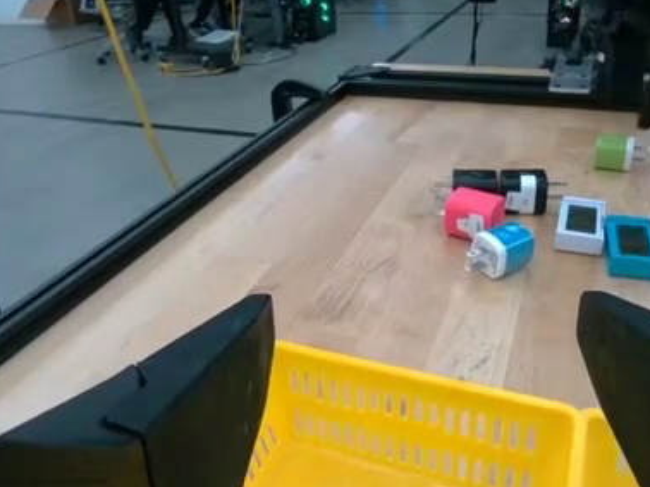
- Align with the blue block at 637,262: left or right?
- Right.
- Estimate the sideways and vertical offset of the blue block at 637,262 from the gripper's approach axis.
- Right 17.2 cm, down 10.7 cm.
